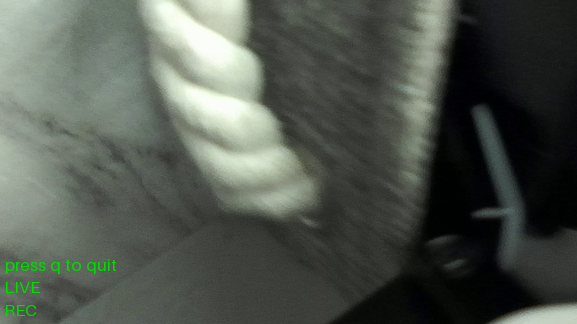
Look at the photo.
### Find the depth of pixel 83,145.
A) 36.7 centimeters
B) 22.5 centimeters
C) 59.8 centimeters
B) 22.5 centimeters

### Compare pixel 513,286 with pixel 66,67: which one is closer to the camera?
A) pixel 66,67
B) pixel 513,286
B) pixel 513,286

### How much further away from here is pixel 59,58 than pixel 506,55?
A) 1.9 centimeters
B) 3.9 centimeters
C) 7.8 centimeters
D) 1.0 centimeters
C) 7.8 centimeters

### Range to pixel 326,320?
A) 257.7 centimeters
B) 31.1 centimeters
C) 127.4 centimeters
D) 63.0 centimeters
B) 31.1 centimeters

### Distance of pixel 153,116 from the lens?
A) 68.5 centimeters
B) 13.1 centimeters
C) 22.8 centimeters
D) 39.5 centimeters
C) 22.8 centimeters

